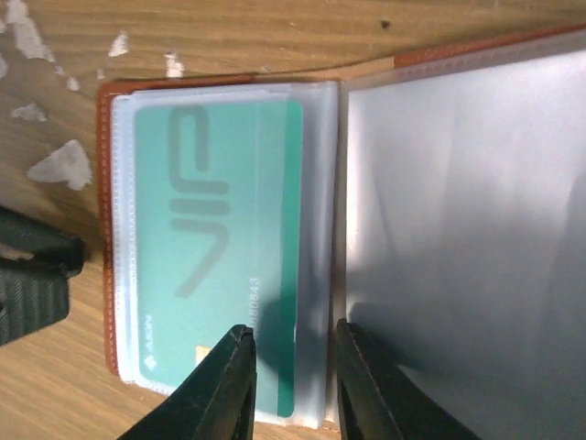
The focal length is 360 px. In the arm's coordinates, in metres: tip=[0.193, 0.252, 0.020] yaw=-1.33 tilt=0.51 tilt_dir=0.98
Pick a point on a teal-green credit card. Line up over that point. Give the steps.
Teal-green credit card: at (218, 165)
Spot straight below the gripper: (299, 341)
Gap right in the image: about -0.022 m
Gap up in the image: about 0.048 m
Image right, in the arm's axes = (cos(yaw), sin(yaw)) = (cos(-1.33), sin(-1.33)) = (0.238, -0.971)
Image up, in the arm's axes = (-sin(yaw), cos(yaw)) = (0.971, 0.238)
Move = gap right * image right + gap up * image up = -0.022 * (0.238, -0.971) + 0.048 * (0.971, 0.238) = (0.041, 0.033) m
Goal = tip + move = (0.193, 0.252) + (0.041, 0.033) = (0.234, 0.285) m
Length of the move = sqrt(0.041^2 + 0.033^2) = 0.053 m
Lined up before moving (within 0.02 m)? 0.053 >= 0.02, so no
